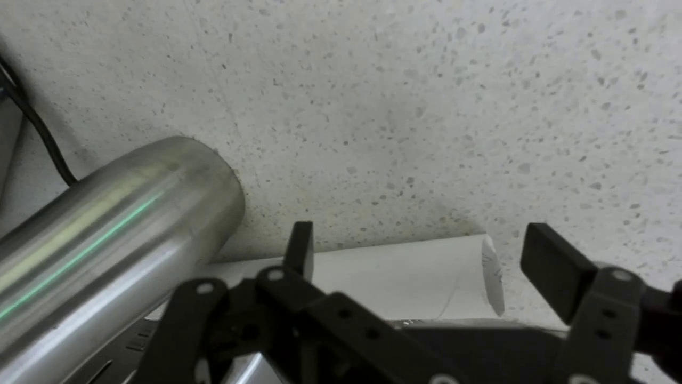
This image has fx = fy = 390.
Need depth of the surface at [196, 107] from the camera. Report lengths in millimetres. 237 millimetres
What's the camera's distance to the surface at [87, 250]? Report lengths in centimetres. 19 centimetres
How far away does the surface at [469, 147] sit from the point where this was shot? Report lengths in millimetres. 184 millimetres
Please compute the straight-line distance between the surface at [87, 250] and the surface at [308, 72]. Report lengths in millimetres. 139 millimetres
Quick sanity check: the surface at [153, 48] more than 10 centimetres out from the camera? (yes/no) yes
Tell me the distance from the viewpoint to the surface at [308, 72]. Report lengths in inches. 8 inches
